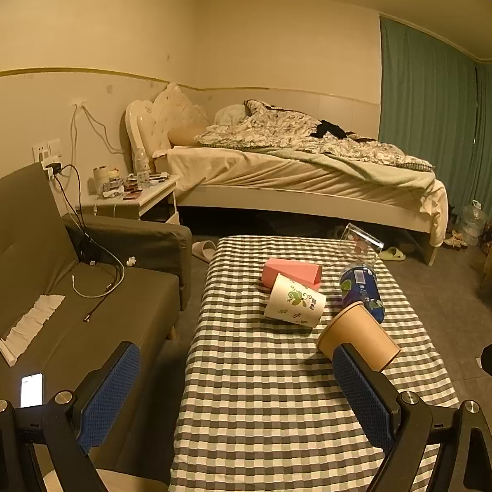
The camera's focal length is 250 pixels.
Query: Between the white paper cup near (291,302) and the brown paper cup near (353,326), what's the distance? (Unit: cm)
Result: 9.9 cm
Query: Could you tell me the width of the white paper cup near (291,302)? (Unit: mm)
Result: 57 mm
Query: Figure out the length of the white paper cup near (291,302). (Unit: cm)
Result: 8.1 cm
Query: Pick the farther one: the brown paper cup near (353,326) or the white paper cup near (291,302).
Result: the white paper cup
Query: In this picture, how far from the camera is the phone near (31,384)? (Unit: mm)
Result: 438 mm
